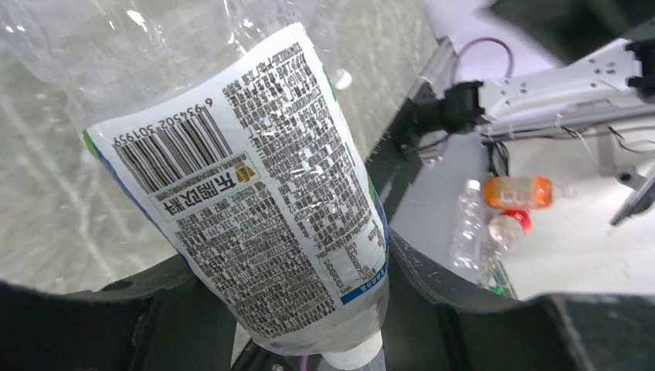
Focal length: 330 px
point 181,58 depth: 6.8 centimetres.
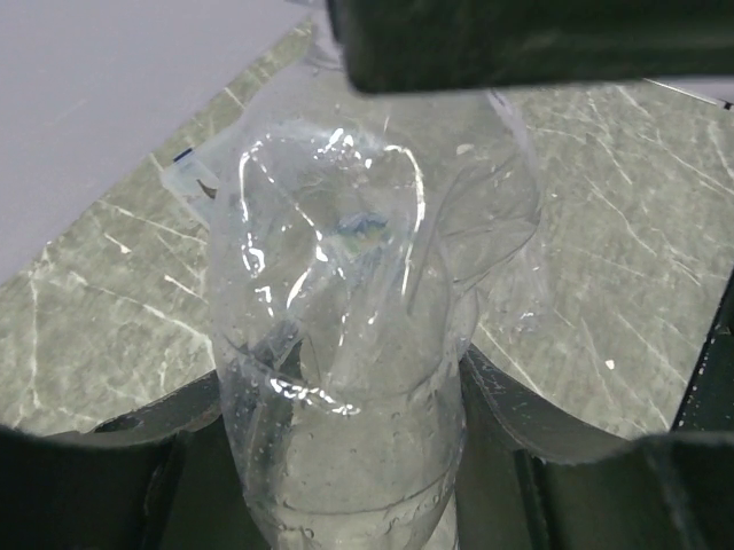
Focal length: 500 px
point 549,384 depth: 48.7 centimetres.
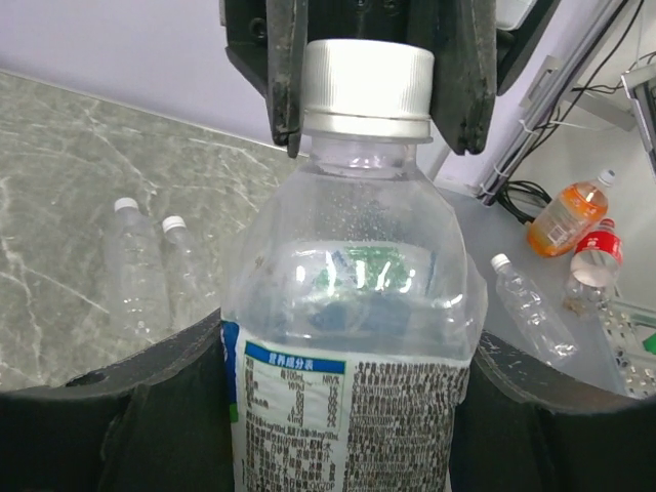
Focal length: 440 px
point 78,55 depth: 84.9 centimetres.
